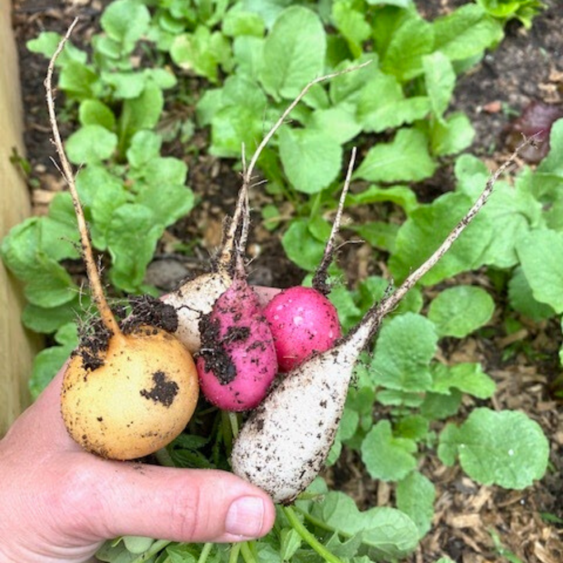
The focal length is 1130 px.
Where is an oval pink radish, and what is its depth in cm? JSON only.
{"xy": [236, 351], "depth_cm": 36.8}
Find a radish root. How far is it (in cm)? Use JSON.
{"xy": [76, 200], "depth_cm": 35.3}
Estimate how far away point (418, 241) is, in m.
0.489
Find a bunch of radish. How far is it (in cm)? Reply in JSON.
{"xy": [228, 354], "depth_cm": 36.8}
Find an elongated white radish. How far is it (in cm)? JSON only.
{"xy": [319, 393], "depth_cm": 36.4}
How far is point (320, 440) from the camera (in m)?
0.367
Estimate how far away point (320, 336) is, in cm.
38.3
